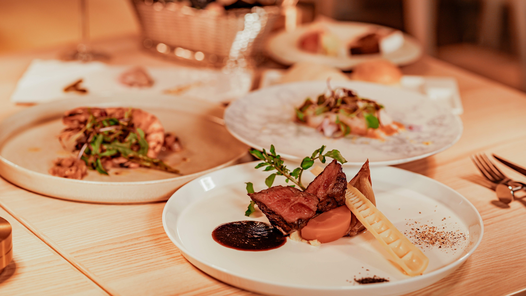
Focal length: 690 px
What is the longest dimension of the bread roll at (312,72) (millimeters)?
Maybe 89 mm.
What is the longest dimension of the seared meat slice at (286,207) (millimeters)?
Maybe 59 mm.
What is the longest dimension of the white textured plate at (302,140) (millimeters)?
Maybe 260 mm.
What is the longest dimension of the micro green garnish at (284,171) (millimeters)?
Maybe 89 mm.
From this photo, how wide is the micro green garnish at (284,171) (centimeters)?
4.2 cm, roughly.
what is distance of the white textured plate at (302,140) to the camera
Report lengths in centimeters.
Approximately 73.5 cm.
